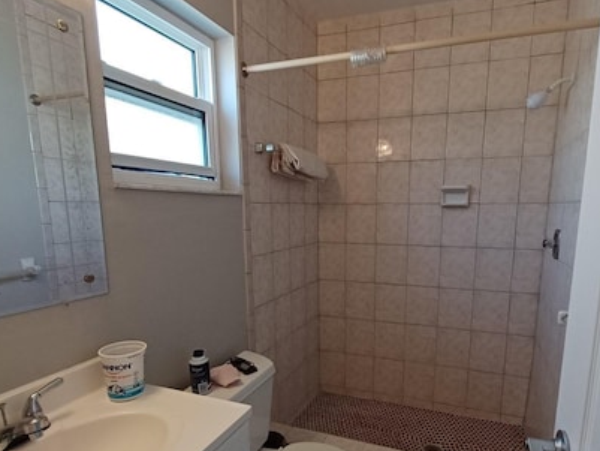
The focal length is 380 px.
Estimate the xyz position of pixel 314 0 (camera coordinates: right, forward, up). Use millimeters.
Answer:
(103, 2163, 1159)

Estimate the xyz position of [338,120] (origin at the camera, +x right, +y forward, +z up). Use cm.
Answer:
(25, 235, 61)

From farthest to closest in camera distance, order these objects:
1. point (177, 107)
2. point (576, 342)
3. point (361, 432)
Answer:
point (361, 432) → point (177, 107) → point (576, 342)

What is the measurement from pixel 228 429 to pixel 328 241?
1.65 meters

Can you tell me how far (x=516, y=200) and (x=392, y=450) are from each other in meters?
1.43

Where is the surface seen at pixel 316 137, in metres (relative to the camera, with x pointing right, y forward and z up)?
(0.12, 2.39, 0.52)

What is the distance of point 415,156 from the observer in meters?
2.17

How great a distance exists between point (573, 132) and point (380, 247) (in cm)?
113

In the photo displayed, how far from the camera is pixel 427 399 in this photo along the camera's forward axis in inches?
85.3

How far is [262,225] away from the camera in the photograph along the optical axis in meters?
1.79

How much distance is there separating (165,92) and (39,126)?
0.54m

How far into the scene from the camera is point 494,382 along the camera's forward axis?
1.99 m

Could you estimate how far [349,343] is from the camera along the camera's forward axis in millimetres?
2364

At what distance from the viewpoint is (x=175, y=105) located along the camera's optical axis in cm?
154

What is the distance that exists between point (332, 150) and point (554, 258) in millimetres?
1360

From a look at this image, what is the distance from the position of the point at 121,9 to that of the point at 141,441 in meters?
1.29

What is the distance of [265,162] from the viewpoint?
71.4 inches

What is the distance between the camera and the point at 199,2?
1486 mm

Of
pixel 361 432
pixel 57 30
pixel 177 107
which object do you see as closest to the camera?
pixel 57 30

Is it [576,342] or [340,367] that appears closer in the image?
[576,342]

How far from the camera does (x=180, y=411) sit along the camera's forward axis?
90 cm

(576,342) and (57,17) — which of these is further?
(57,17)

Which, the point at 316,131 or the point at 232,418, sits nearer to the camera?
the point at 232,418
